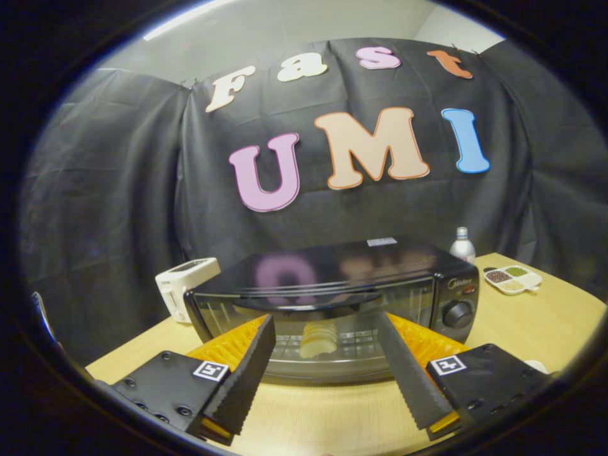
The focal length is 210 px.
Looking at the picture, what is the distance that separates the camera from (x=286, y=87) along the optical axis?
0.691 meters

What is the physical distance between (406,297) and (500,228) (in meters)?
0.738

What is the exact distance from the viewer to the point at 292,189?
73.3cm

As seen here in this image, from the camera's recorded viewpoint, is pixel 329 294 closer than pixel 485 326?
Yes

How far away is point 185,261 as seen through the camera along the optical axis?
91.8cm

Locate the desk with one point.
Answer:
(322, 411)

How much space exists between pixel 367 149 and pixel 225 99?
78.1 centimetres

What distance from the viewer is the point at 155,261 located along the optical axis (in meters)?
0.753

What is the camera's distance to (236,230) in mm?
832

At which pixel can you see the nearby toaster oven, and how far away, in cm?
[335, 297], 16.9 cm

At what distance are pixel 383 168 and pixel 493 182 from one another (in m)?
0.447

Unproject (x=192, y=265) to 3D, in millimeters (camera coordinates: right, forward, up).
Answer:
(-382, 624, -138)

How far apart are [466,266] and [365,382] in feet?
0.753

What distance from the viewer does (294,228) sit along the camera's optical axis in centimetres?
75.4

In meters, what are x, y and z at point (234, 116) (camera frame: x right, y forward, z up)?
(-0.336, 0.781, 0.581)

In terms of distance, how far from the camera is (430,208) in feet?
1.971

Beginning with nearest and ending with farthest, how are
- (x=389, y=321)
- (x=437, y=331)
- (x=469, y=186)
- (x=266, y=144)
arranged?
(x=389, y=321) < (x=437, y=331) < (x=469, y=186) < (x=266, y=144)

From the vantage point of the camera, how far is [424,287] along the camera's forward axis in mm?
167

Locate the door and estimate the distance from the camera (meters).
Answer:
(322,329), 0.184 meters
